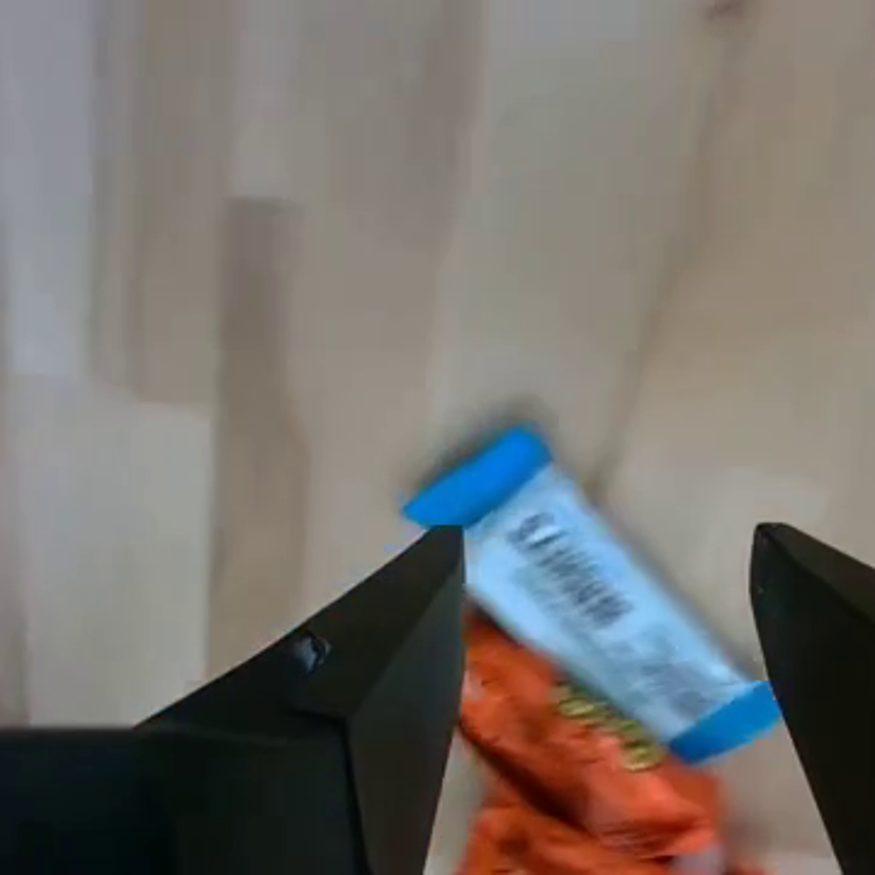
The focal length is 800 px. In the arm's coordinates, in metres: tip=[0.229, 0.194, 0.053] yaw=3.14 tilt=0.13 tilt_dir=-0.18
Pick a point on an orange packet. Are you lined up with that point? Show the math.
Orange packet: at (562, 727)
Where the gripper would land: (641, 427)
Error right in the picture ≈ -0.015 m
Error up in the picture ≈ -0.064 m
Picture right, in the arm's axes = (cos(yaw), sin(yaw)) = (cos(3.14), sin(3.14)) = (-1.000, 0.002)
Picture up, in the arm's axes = (-sin(yaw), cos(yaw)) = (-0.002, -1.000)
Move = error right × picture right + error up × picture up = -0.015 × (-1.000, 0.002) + (-0.064) × (-0.002, -1.000) = (0.015, 0.064) m
Goal = tip + move = (0.229, 0.194) + (0.015, 0.064) = (0.244, 0.258) m
Length of the move = √(0.015² + 0.064²) = 0.066 m
Lined up (within 0.02 m)? 0.066 ≥ 0.02, so no
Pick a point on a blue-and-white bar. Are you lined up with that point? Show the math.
Blue-and-white bar: at (596, 611)
Where the gripper would land: (641, 427)
Error right in the picture ≈ -0.008 m
Error up in the picture ≈ -0.039 m
Picture right, in the arm's axes = (cos(yaw), sin(yaw)) = (cos(3.14), sin(3.14)) = (-1.000, 0.002)
Picture up, in the arm's axes = (-sin(yaw), cos(yaw)) = (-0.002, -1.000)
Move = error right × picture right + error up × picture up = -0.008 × (-1.000, 0.002) + (-0.039) × (-0.002, -1.000) = (0.008, 0.039) m
Goal = tip + move = (0.229, 0.194) + (0.008, 0.039) = (0.237, 0.233) m
Length of the move = √(0.008² + 0.039²) = 0.040 m
Lined up (within 0.02 m)? 0.040 ≥ 0.02, so no
